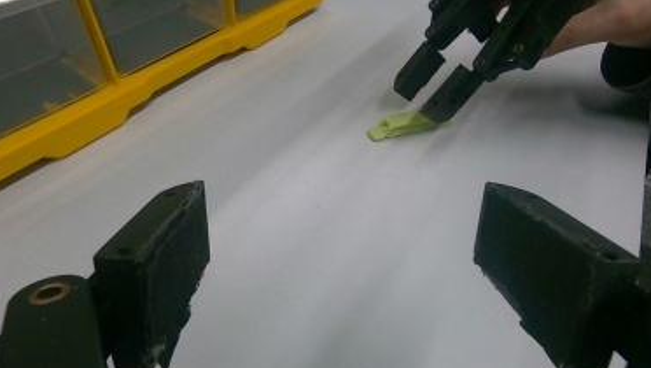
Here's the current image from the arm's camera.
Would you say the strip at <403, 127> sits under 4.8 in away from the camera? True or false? False
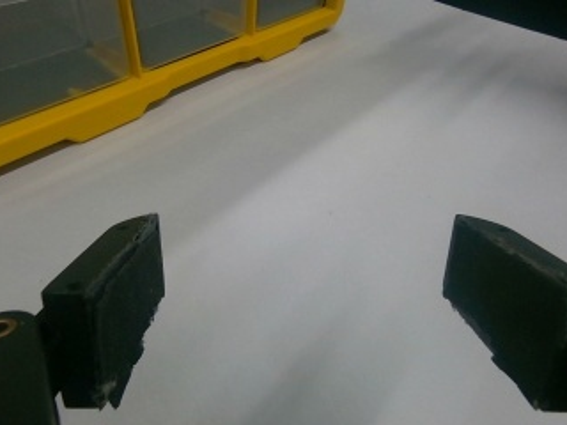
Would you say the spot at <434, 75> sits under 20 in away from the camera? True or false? True
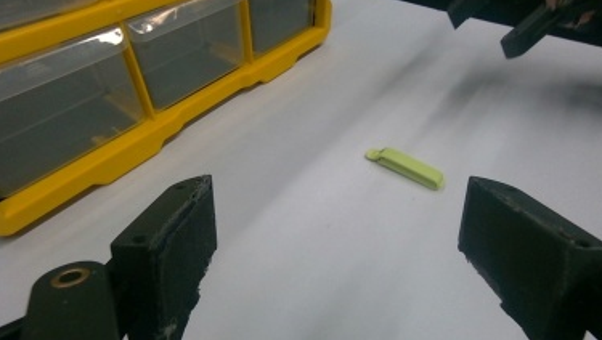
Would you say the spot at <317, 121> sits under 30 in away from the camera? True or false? True
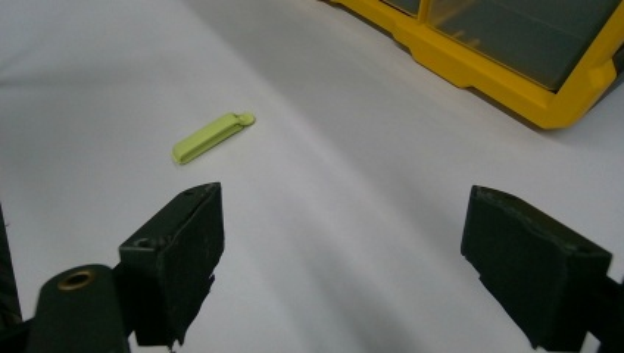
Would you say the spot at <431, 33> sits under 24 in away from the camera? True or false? True
